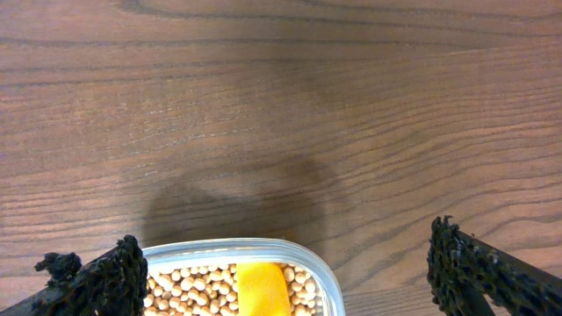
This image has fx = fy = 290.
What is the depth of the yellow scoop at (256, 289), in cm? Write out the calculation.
Physical size ≈ 2.9 cm
Edge pixels: (239, 289), (286, 289)
Size in pixels = 286 - 239 = 47 px
Distance = focal length · physical size / size in pixels = 290 · 2.9 / 47 = 17.9 cm
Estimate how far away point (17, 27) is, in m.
0.223
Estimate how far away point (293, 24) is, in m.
0.237
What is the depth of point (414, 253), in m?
0.242
